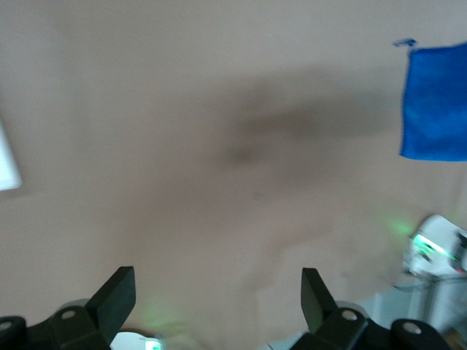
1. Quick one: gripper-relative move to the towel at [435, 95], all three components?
right by 27.3 centimetres, up by 15.3 centimetres, forward by 22.0 centimetres
